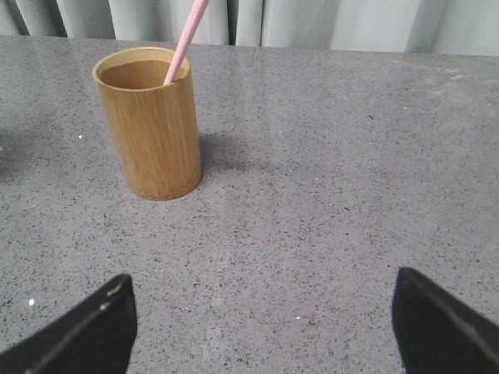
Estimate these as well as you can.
Figure out the distance from the fingertips to the pink chopstick. Give it in cm.
=> 24.1
What's the left-right and up-down distance between where the gripper is pointing and the wooden cup, in cm? Positive means right and down.
=> (-9.9, -1.0)
Would the wooden cup remain out ahead of the end effector after it moves 30 centimeters forward?
=> no
